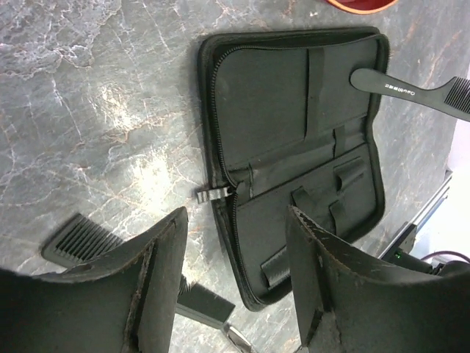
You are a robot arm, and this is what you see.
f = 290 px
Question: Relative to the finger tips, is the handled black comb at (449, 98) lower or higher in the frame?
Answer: The handled black comb at (449, 98) is higher in the frame.

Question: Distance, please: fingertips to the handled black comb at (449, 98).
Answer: Estimated at 0.240m.

